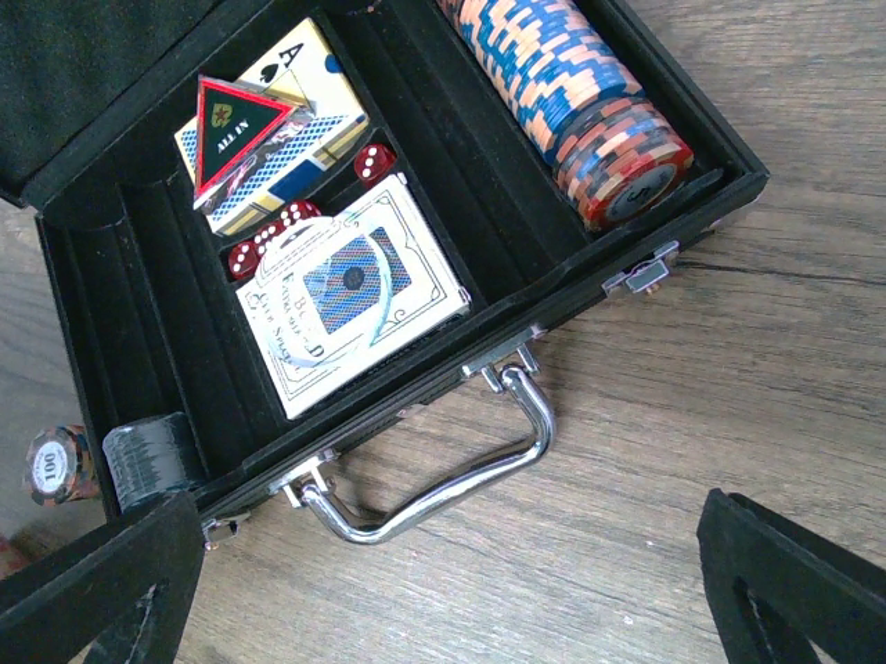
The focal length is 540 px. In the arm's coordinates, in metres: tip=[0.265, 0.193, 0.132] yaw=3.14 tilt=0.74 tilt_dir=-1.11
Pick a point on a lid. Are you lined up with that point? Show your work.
Lid: at (72, 56)
Spot straight below the gripper: (567, 484)
Gap right in the picture: about -0.207 m
Gap up in the picture: about 0.192 m
Picture right, in the arm's axes = (cos(yaw), sin(yaw)) = (cos(3.14), sin(3.14)) = (-1.000, 0.002)
Picture up, in the arm's axes = (-sin(yaw), cos(yaw)) = (-0.002, -1.000)
Move = gap right * picture right + gap up * picture up = -0.207 * (-1.000, 0.002) + 0.192 * (-0.002, -1.000) = (0.207, -0.192) m
New position = tip + move = (0.265, 0.193) + (0.207, -0.192) = (0.472, 0.001) m
Length of the move = sqrt(0.207^2 + (-0.192)^2) = 0.282 m
Lined up (within 0.02 m)? 0.282 >= 0.02, so no
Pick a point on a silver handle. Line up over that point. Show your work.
Silver handle: at (493, 466)
Spot straight below the gripper: (567, 484)
Gap right in the picture: about -0.025 m
Gap up in the picture: about 0.006 m
Picture right, in the arm's axes = (cos(yaw), sin(yaw)) = (cos(3.14), sin(3.14)) = (-1.000, 0.002)
Picture up, in the arm's axes = (-sin(yaw), cos(yaw)) = (-0.002, -1.000)
Move = gap right * picture right + gap up * picture up = -0.025 * (-1.000, 0.002) + 0.006 * (-0.002, -1.000) = (0.025, -0.006) m
New position = tip + move = (0.265, 0.193) + (0.025, -0.006) = (0.290, 0.187) m
Length of the move = sqrt(0.025^2 + (-0.006)^2) = 0.026 m
Already lined up (within 0.02 m)? 0.026 >= 0.02, so no
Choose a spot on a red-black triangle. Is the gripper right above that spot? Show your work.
Red-black triangle: at (236, 116)
Spot straight below the gripper: (567, 484)
Gap right in the picture: about -0.132 m
Gap up in the picture: about 0.159 m
Picture right, in the arm's axes = (cos(yaw), sin(yaw)) = (cos(3.14), sin(3.14)) = (-1.000, 0.002)
Picture up, in the arm's axes = (-sin(yaw), cos(yaw)) = (-0.002, -1.000)
Move = gap right * picture right + gap up * picture up = -0.132 * (-1.000, 0.002) + 0.159 * (-0.002, -1.000) = (0.132, -0.159) m
New position = tip + move = (0.265, 0.193) + (0.132, -0.159) = (0.397, 0.034) m
Length of the move = sqrt(0.132^2 + (-0.159)^2) = 0.207 m
Lined up (within 0.02 m)? 0.207 >= 0.02, so no
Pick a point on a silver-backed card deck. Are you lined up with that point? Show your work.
Silver-backed card deck: at (349, 287)
Spot straight below the gripper: (567, 484)
Gap right in the picture: about -0.075 m
Gap up in the picture: about 0.075 m
Picture right, in the arm's axes = (cos(yaw), sin(yaw)) = (cos(3.14), sin(3.14)) = (-1.000, 0.002)
Picture up, in the arm's axes = (-sin(yaw), cos(yaw)) = (-0.002, -1.000)
Move = gap right * picture right + gap up * picture up = -0.075 * (-1.000, 0.002) + 0.075 * (-0.002, -1.000) = (0.075, -0.075) m
New position = tip + move = (0.265, 0.193) + (0.075, -0.075) = (0.340, 0.118) m
Length of the move = sqrt(0.075^2 + (-0.075)^2) = 0.106 m
Lined up (within 0.02 m)? 0.106 >= 0.02, so no
